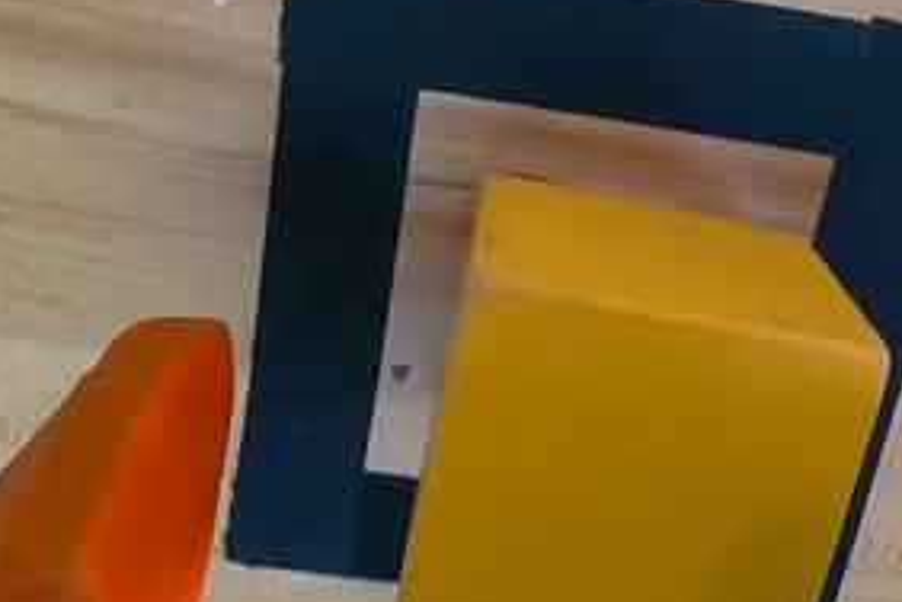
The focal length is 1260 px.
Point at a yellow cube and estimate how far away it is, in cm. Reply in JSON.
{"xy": [628, 408], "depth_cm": 11.1}
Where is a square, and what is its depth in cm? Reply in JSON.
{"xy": [331, 232], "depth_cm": 18.9}
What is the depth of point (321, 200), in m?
0.19
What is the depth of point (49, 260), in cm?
19.0
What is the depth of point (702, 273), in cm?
12.8
